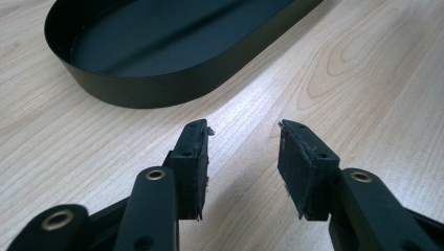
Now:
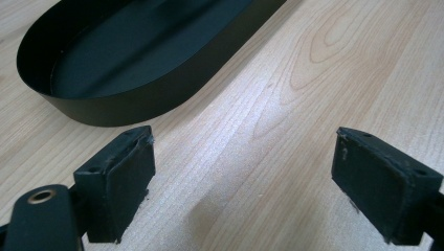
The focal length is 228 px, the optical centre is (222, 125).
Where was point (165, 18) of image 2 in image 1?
[191, 11]
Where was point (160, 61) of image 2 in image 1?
[184, 51]
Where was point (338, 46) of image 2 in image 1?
[353, 63]
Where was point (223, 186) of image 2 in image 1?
[240, 177]
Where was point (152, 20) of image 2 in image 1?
[177, 11]
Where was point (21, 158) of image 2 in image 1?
[36, 127]
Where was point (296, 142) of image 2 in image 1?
hidden
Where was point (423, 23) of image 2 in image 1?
[429, 54]
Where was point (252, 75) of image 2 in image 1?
[273, 78]
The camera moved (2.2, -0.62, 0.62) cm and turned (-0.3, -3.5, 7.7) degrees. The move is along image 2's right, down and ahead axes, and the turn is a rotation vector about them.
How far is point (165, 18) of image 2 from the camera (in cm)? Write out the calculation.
Same point in image 1: (191, 11)
Lens distortion: small
With the camera's turn undone = (191, 11) rotated by (0.3, 3.5, -7.7) degrees = (190, 15)
Disparity in x = 190 - 165 = 25 px
Pixels from centre = 190 - 222 = -32 px
Depth = (focal length · move right - pixels from centre · move ahead) / disparity = (228 · 2.2 - (-32) · 0.62) / 25 = (501.6 - (-19.84)) / 25 = 521.44 / 25 = 20.9 cm
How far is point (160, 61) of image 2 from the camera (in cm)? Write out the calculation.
Same point in image 1: (184, 51)
Lens distortion: small
With the camera's turn undone = (184, 51) rotated by (0.3, 3.5, -7.7) degrees = (189, 55)
Disparity in x = 189 - 160 = 29 px
Pixels from centre = 189 - 222 = -33 px
Depth = (focal length · move right - pixels from centre · move ahead) / disparity = (228 · 2.2 - (-33) · 0.62) / 29 = (501.6 - (-20.46)) / 29 = 522.06 / 29 = 18.0 cm
